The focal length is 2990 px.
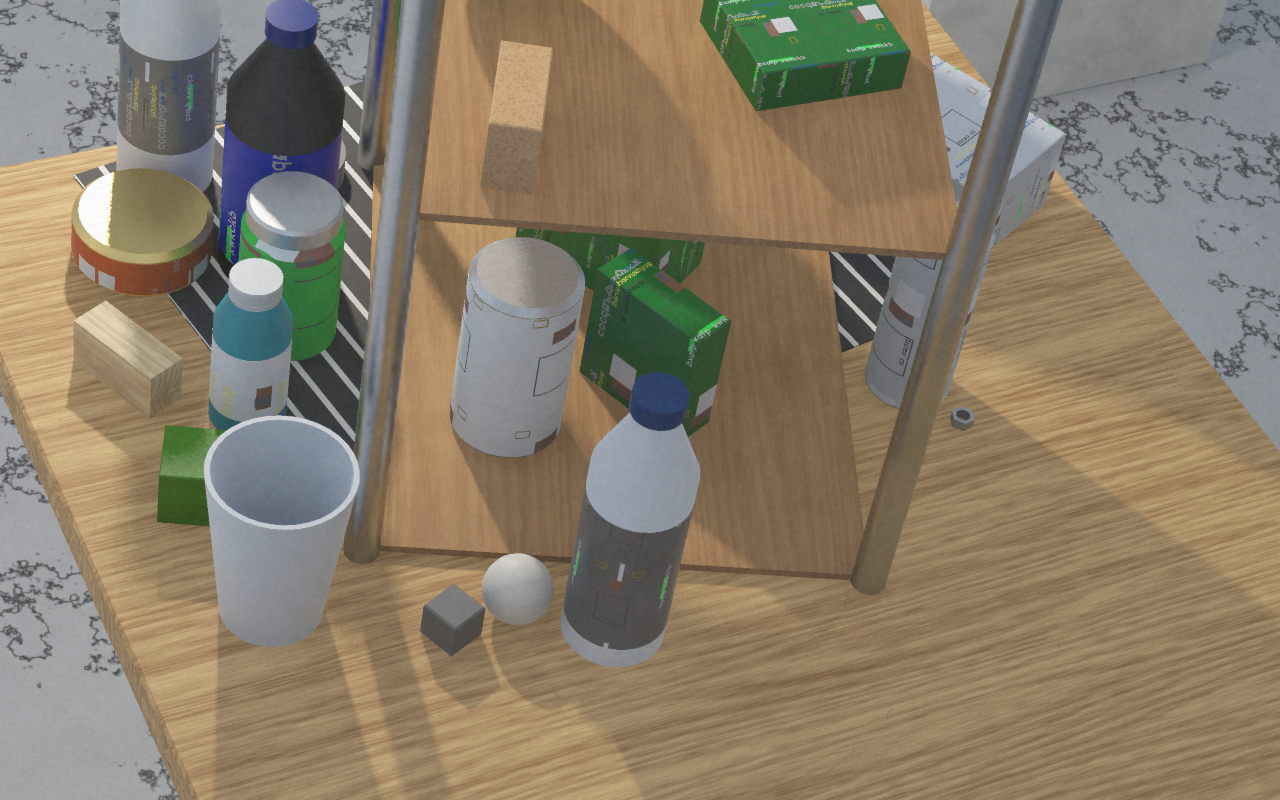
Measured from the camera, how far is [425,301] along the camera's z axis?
183.2cm

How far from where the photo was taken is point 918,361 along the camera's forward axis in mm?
1594

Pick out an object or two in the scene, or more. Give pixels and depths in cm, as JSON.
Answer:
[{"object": "nut", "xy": [962, 414], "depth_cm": 183.4}, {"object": "bottle", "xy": [632, 528], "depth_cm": 157.8}]

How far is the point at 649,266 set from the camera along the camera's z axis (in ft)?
5.753

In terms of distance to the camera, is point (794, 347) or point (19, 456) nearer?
point (794, 347)

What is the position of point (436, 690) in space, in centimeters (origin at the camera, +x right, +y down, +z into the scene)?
(-11.1, 15.8, 163.0)

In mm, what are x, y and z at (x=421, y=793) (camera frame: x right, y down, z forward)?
(-115, 208, 1580)

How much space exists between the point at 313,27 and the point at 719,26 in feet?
0.803

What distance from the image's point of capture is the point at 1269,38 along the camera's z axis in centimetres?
332.3

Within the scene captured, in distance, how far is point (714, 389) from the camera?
1.770m

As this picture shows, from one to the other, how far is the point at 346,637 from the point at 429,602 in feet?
0.165

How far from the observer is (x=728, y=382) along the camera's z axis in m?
1.819

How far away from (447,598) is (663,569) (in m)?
0.125

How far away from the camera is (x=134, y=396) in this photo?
1.738 metres

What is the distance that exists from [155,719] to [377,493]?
172 millimetres

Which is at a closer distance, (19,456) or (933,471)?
(933,471)

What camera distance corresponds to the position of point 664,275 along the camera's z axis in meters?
1.750

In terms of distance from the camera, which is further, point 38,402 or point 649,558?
point 38,402
